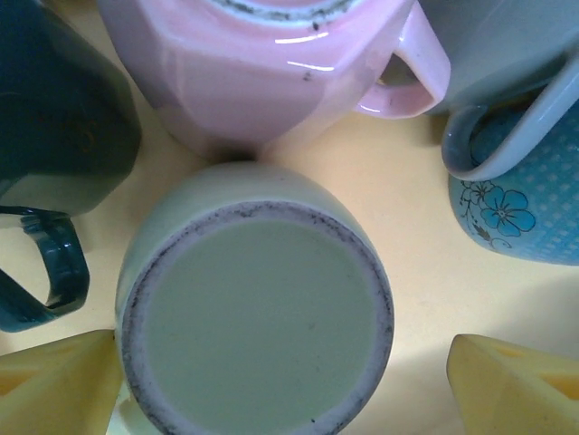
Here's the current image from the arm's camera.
Query: Moving the blue dotted mug at 521,213 horizontally to reach the pink mug at 244,77: right or left?
1. left
2. right
Result: 1. left
Query: fingertips past the blue dotted mug at 521,213 after moving the gripper 10 centimeters forward?
1. Yes
2. No
Result: 1. Yes
Query: Would a robot that picked up the blue dotted mug at 521,213 and carried it to the pink mug at 244,77 need to move it farther from the camera or closer to the camera?
1. farther
2. closer
Result: 2. closer
